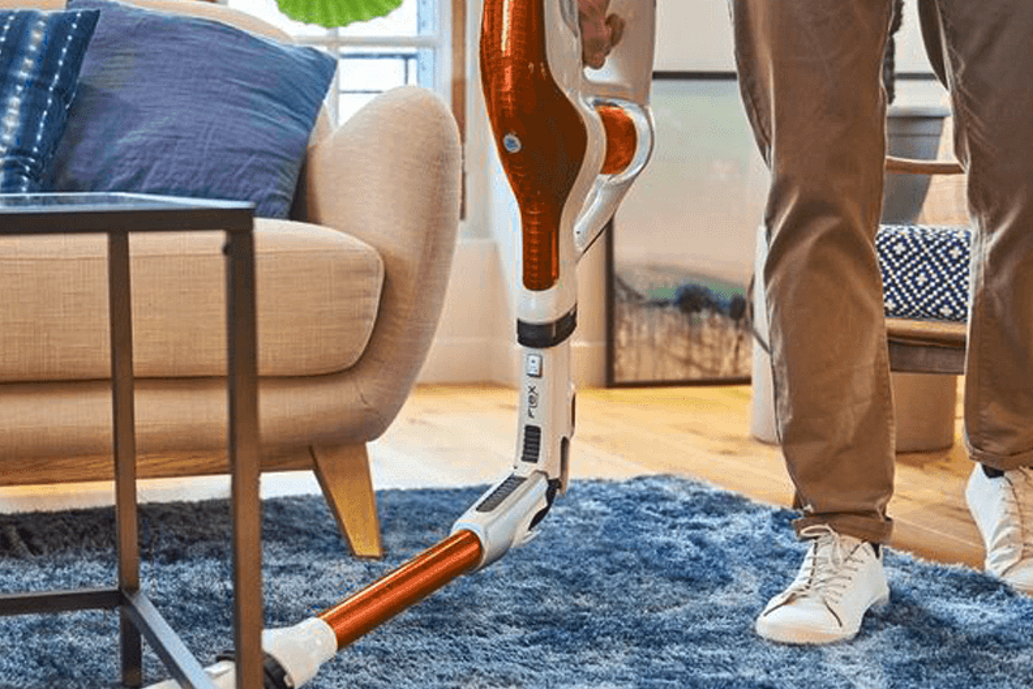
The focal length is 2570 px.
Along the viewing direction, how far away is the vacuum wand at (557, 217)? Don't use digits.
two hundred seventy-eight centimetres
Length of the straight line joining the vacuum wand at (557, 217) and the blue throw pillow at (188, 108)? Don't use digits.
ninety-one centimetres
